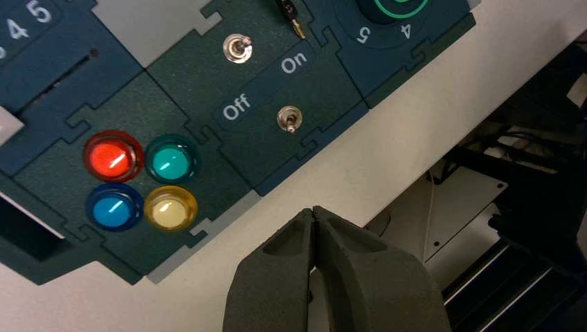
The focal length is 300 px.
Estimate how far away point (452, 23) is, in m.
0.211
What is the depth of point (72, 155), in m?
0.176
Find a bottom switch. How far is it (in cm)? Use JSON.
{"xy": [289, 119], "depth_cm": 20.1}
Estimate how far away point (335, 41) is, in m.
0.195
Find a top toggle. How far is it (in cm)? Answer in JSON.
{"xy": [237, 48], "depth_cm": 18.1}
